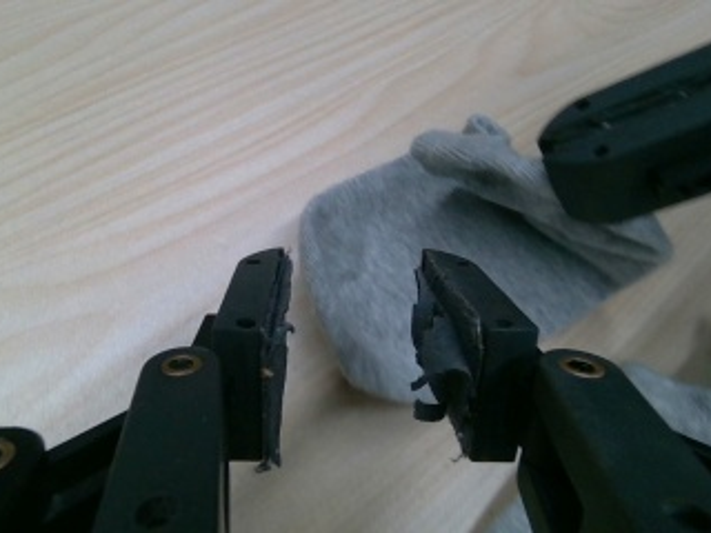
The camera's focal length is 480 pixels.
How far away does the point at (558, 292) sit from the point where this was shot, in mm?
Depth: 156 millimeters.
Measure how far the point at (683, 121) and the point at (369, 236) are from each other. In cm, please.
8.5 centimeters or so.
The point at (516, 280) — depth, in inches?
About 6.2 inches from the camera.
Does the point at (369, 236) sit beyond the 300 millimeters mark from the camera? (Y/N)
N
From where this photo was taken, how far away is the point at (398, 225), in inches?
6.4 inches, roughly.
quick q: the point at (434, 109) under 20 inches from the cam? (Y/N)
Y
